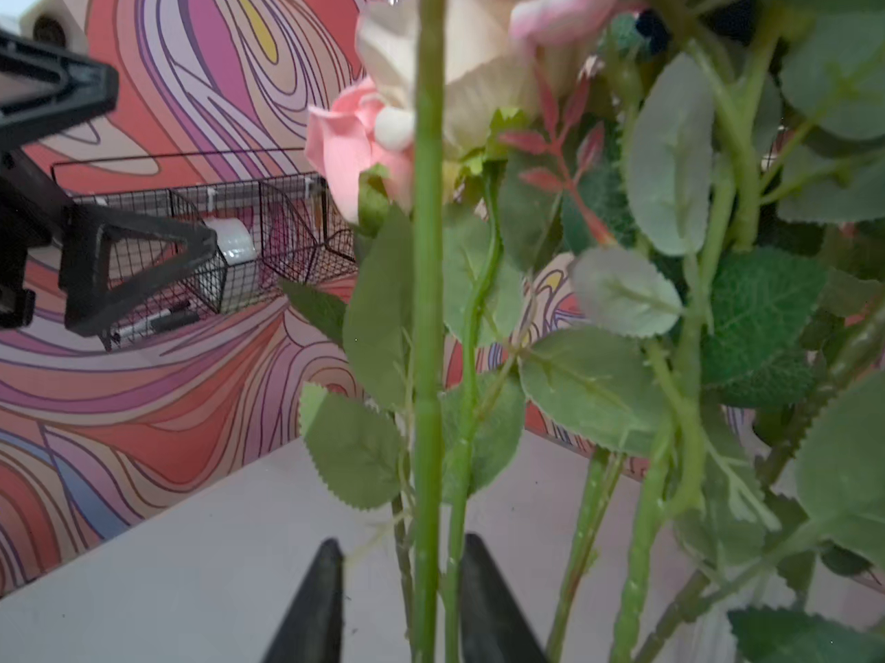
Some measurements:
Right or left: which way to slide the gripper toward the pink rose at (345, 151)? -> Left.
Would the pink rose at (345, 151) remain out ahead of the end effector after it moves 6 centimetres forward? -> Yes.
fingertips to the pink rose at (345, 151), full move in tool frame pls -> 2.2 centimetres left, 5.5 centimetres up, 12.1 centimetres forward.
